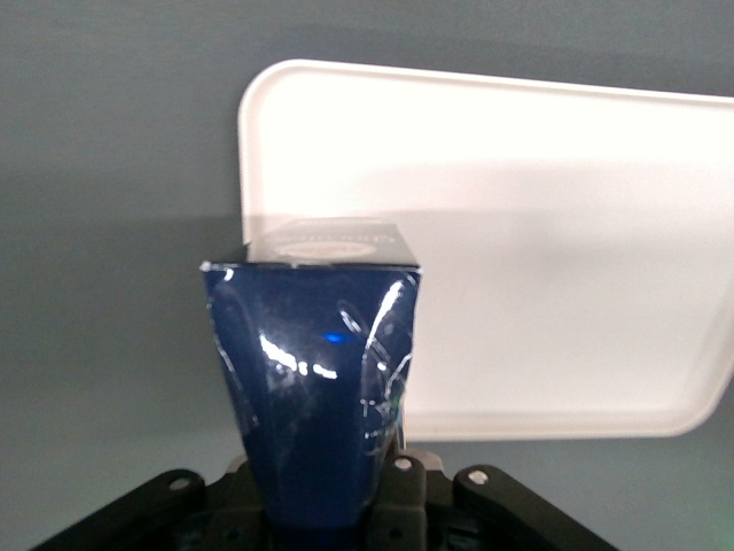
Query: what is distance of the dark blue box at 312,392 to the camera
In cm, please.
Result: Roughly 8.3 centimetres from the viewpoint.
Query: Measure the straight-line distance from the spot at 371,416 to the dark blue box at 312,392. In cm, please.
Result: Around 1.3 centimetres, point to point.
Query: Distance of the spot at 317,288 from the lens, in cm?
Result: It's 8.1 centimetres away.
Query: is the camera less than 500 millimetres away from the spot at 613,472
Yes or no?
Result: yes
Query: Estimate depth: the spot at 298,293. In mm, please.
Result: The camera is 81 millimetres from the spot at 298,293.
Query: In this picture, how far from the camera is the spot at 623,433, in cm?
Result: Depth: 31.2 centimetres.
